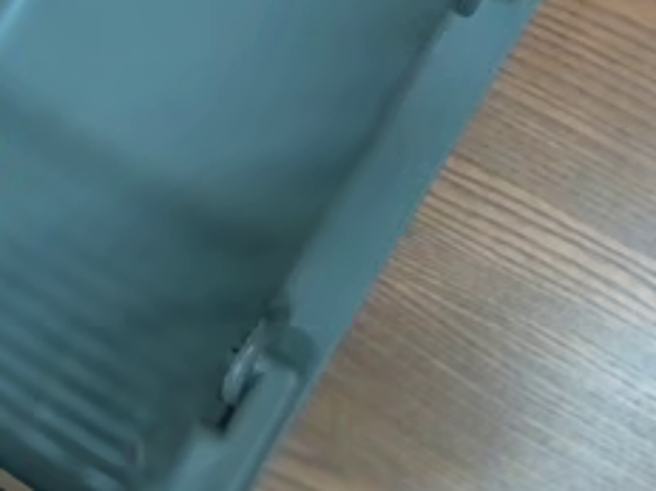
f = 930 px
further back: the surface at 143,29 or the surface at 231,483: the surface at 143,29
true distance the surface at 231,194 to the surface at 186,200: 22 millimeters
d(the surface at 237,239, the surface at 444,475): 152 millimeters
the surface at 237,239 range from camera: 451 millimeters
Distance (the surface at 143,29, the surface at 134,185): 80 millimeters
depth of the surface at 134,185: 460 millimeters
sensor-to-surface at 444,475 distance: 448 millimeters
